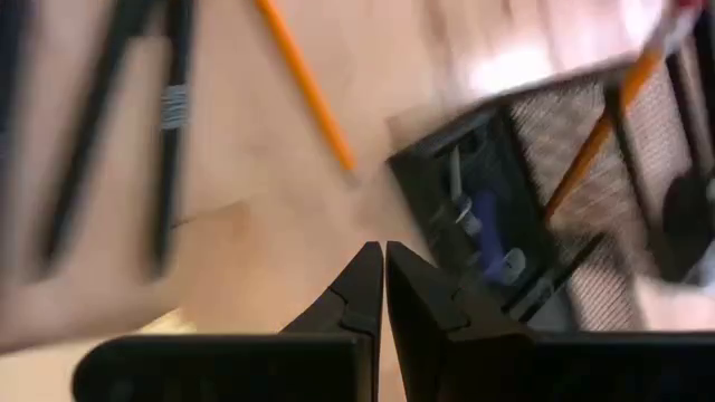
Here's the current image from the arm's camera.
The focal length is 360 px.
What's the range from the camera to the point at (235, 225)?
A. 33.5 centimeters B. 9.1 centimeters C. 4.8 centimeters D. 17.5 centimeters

D

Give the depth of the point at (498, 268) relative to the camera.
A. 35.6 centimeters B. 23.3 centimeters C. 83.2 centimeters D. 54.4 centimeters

B

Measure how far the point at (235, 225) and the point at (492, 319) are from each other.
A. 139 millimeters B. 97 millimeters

A

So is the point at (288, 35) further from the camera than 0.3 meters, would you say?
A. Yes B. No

B

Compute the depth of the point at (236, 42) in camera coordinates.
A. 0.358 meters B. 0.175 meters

B

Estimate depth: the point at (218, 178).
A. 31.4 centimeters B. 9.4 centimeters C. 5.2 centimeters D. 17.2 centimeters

D

